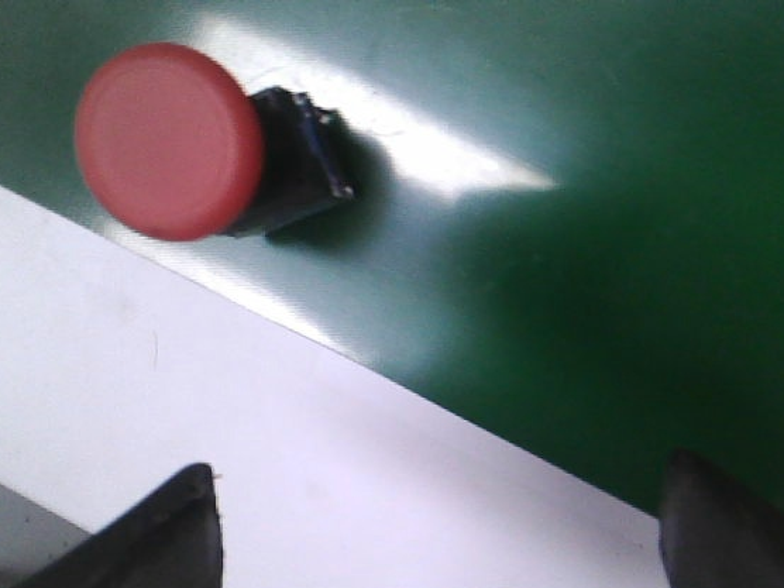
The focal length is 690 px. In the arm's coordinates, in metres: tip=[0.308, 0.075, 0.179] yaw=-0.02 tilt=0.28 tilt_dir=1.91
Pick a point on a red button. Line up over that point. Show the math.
Red button: at (167, 126)
Going straight down, the gripper lands at: (483, 397)
Offset right in the image: about -0.056 m
Offset up in the image: about 0.070 m
Image right, in the arm's axes = (cos(yaw), sin(yaw)) = (cos(-0.02), sin(-0.02)) = (1.000, -0.020)
Image up, in the arm's axes = (-sin(yaw), cos(yaw)) = (0.020, 1.000)
Move = offset right * image right + offset up * image up = -0.056 * (1.000, -0.020) + 0.070 * (0.020, 1.000) = (-0.055, 0.071) m
Target = tip + move = (0.308, 0.075) + (-0.055, 0.071) = (0.253, 0.146) m
Length of the move = sqrt((-0.055)^2 + 0.071^2) = 0.090 m
Lined up to begin with (within 0.02 m)? 0.090 >= 0.02, so no
